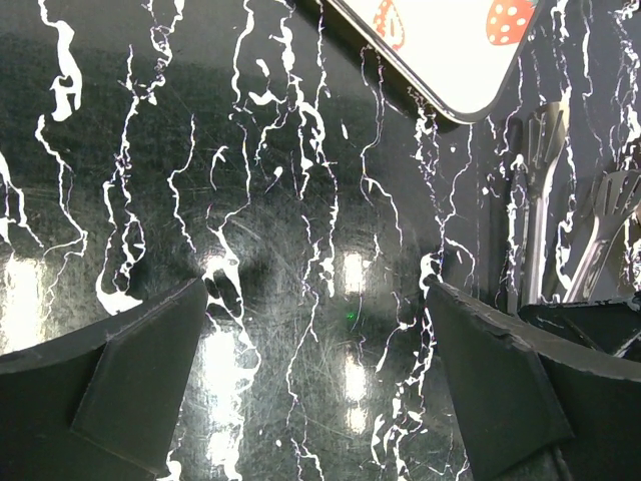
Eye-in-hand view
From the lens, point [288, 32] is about 260 millimetres away.
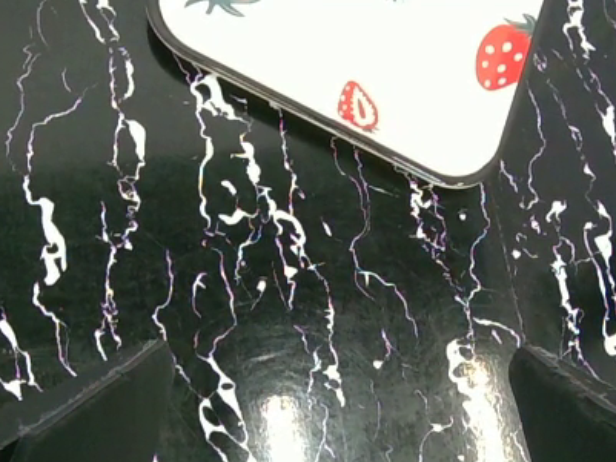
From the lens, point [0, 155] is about 371 millimetres away.
